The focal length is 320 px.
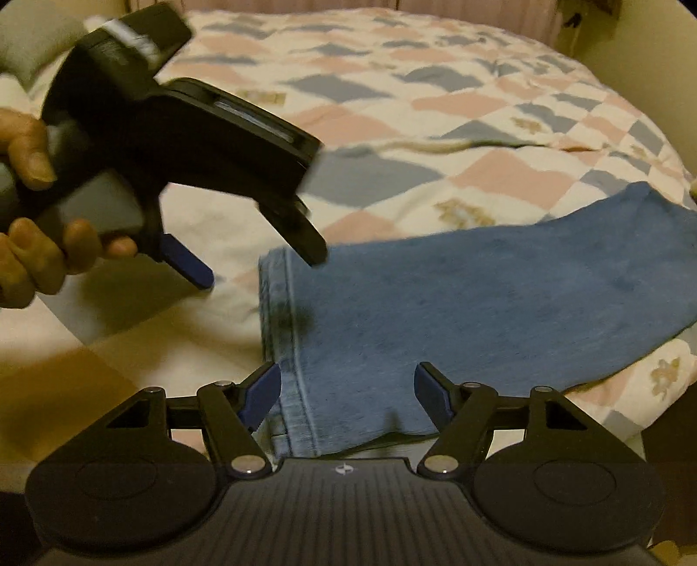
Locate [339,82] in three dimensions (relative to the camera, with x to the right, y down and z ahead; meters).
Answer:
(-0.008, -0.387, 0.506)

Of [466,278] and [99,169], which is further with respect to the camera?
[466,278]

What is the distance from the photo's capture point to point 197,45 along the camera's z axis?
545 mm

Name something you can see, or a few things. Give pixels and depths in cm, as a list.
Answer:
- checked quilt (436,87): 55.0 cm

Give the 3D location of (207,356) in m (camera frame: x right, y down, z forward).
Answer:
(-0.103, 0.048, 0.228)

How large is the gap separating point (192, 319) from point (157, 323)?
0.031m

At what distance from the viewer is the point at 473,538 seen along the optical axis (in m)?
0.036

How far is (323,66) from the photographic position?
0.549m

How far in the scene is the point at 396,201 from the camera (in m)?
0.329

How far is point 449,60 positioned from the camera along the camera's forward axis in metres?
0.628

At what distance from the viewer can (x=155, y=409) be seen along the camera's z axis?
0.234 ft

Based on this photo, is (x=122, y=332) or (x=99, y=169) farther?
(x=122, y=332)

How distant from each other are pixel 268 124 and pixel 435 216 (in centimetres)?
24.6

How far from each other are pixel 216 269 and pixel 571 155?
2.064 feet

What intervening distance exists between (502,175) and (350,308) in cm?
29.6

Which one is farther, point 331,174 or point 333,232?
point 331,174

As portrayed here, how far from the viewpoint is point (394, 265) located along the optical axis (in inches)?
10.98

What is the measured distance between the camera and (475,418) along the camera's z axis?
73 millimetres
